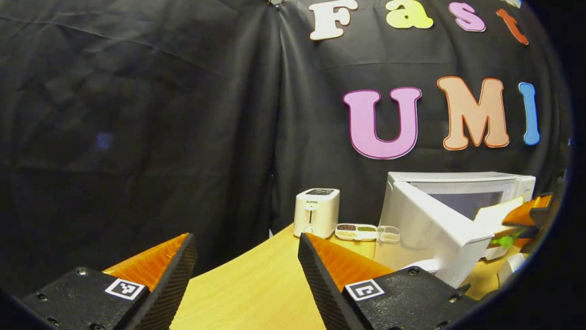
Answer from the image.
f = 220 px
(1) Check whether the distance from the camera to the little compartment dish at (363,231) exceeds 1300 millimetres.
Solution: No.
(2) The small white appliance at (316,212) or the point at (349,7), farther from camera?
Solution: The point at (349,7).
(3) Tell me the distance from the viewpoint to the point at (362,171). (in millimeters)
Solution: 833 millimetres.
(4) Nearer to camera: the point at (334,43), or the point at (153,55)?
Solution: The point at (153,55).
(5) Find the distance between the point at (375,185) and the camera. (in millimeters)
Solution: 808 millimetres.
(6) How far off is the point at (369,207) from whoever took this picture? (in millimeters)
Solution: 823 millimetres.
